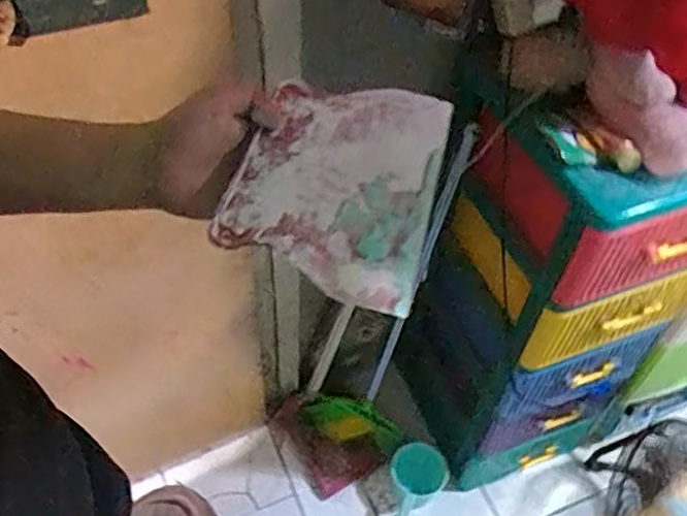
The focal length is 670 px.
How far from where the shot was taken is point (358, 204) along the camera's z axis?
0.48 meters

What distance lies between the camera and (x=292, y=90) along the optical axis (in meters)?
0.55

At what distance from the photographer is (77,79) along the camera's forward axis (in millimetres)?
918

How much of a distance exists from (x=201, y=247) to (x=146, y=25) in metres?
0.43

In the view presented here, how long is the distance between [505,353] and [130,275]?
0.82 m

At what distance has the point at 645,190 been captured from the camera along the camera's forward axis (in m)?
1.01

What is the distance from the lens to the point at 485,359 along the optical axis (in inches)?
61.81

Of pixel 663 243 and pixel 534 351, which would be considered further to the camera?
pixel 534 351

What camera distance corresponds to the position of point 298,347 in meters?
1.81

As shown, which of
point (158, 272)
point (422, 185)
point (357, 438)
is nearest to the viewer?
point (422, 185)

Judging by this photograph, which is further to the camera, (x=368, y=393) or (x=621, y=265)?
(x=368, y=393)

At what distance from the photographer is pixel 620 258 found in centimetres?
111.2

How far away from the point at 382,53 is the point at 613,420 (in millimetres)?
1268

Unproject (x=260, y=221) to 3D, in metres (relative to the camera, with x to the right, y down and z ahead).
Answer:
(-0.058, -0.026, 0.470)

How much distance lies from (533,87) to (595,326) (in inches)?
17.94

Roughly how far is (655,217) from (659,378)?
0.88 m

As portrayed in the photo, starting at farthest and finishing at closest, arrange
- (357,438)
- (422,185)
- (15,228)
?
1. (357,438)
2. (15,228)
3. (422,185)

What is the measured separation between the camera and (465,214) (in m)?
1.40

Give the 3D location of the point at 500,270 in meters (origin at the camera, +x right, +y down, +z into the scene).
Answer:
(0.327, 0.027, 1.394)

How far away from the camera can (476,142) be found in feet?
4.20

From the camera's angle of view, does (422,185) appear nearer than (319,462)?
Yes

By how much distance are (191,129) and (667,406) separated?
192.8 cm

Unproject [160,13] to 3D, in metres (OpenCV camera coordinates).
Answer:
(-0.251, -0.334, 0.918)
